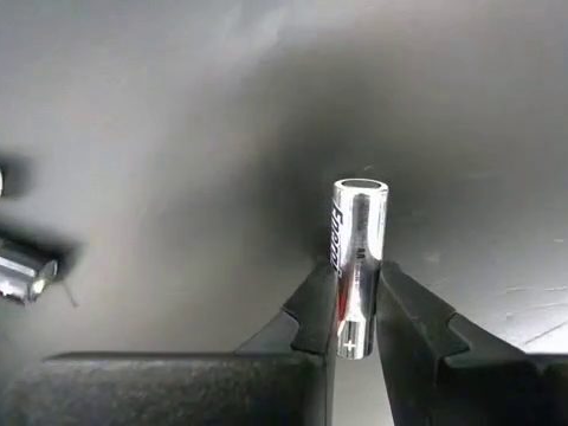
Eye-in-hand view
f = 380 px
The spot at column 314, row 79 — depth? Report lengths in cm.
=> 11.2 centimeters
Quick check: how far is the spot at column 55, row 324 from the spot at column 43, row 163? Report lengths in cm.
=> 5.5 centimeters
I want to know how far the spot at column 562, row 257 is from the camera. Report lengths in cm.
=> 12.2 centimeters
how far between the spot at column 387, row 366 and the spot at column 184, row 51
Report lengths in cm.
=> 10.0 centimeters
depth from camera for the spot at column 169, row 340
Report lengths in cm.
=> 13.6 centimeters
